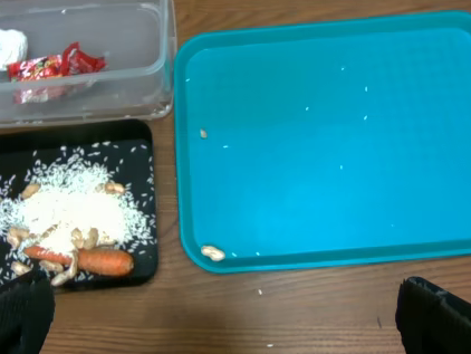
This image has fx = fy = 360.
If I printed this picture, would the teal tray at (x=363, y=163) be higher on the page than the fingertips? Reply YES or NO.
YES
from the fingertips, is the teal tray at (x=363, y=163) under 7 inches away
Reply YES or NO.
NO
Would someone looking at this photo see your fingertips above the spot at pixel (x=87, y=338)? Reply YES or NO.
YES
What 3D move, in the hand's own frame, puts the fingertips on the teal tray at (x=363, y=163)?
6.4 inches to the right / 4.7 inches down / 12.5 inches forward
